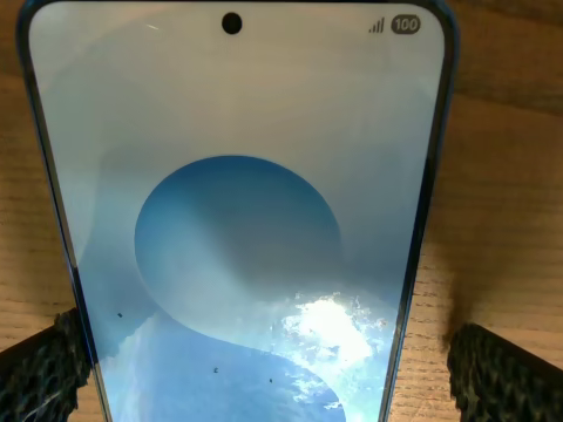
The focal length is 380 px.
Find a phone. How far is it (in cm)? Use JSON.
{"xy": [241, 117], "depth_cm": 6.8}
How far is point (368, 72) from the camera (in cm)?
6.5
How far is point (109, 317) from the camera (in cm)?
8.7
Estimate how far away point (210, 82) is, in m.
0.066
